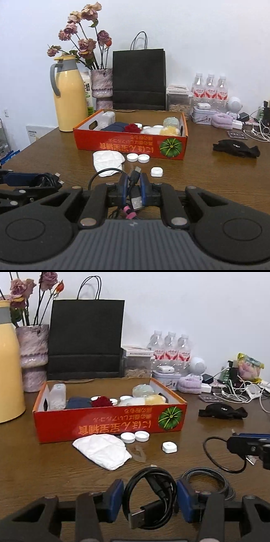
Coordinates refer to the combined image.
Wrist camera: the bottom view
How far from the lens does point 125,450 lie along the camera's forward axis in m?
0.363

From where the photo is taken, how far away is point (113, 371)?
720 millimetres

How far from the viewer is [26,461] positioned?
32.5 cm

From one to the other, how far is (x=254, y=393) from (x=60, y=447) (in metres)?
0.855

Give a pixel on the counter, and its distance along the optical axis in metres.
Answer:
(12, 470), 0.296 metres

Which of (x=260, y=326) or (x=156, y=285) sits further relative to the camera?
(x=260, y=326)

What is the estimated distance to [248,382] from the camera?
957 mm

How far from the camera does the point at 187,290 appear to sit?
2.499ft

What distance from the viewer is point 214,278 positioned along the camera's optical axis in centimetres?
75.8

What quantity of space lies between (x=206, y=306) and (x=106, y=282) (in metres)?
0.446

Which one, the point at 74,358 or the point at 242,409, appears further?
the point at 74,358

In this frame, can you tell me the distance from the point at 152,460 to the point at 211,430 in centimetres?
21.1

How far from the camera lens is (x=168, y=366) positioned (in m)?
0.823

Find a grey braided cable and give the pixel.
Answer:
(213, 479)

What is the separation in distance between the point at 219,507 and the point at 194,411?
0.533 m

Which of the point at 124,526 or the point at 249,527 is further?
the point at 124,526

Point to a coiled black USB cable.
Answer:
(150, 501)

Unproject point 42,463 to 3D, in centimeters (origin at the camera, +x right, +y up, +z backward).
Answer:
(-16.5, -9.4, -32.6)

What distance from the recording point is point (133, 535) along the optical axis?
0.211 m

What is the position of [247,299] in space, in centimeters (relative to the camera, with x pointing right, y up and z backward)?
(55.5, 58.1, -82.9)
